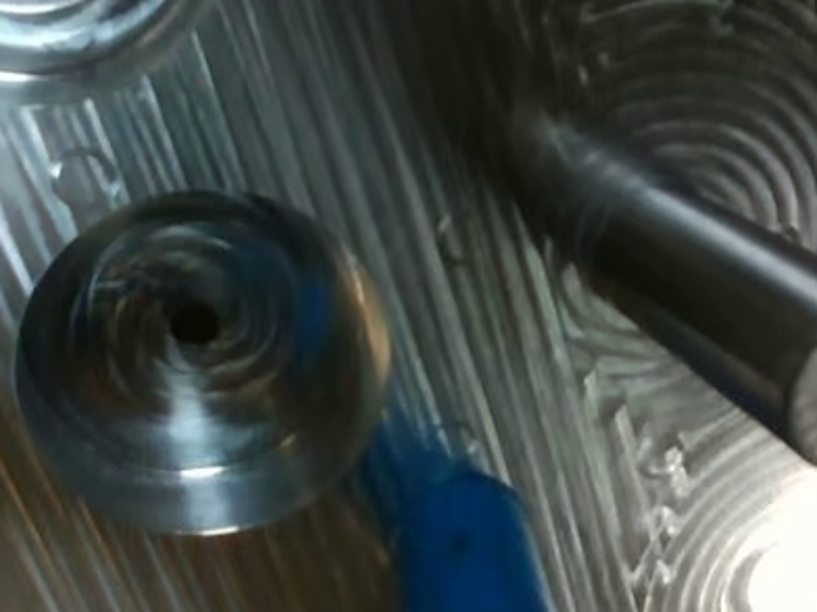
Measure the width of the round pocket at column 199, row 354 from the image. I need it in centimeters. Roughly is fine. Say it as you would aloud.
four centimetres

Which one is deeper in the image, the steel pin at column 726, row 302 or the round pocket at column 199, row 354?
the round pocket

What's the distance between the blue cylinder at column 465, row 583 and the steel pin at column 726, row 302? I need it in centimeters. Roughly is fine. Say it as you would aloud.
four centimetres

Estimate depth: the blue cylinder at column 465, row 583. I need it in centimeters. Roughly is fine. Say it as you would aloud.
twelve centimetres

